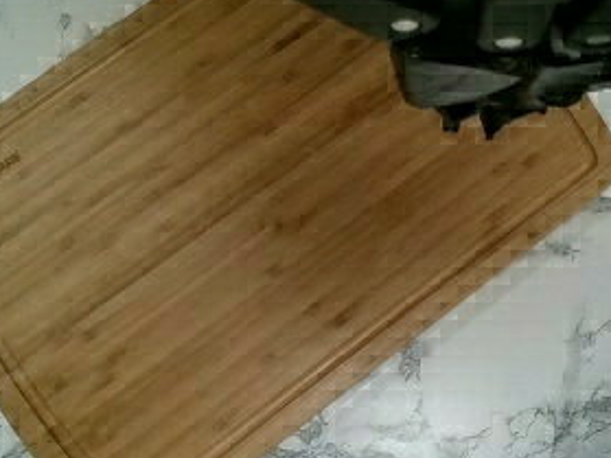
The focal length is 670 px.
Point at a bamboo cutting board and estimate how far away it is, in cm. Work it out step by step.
Position in the image: (241, 239)
Endpoints: (116, 27), (378, 364)
Size in pixels = sqrt((378 - 116)^2 + (364 - 27)^2) = 427 px
Real size: about 29.4 cm
Distance from the camera = focal length * real size / size in pixels = 670 * 29.4 / 427 = 46.1 cm
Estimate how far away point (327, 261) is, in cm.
42.8
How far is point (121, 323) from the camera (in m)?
0.424
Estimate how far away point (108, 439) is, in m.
0.409
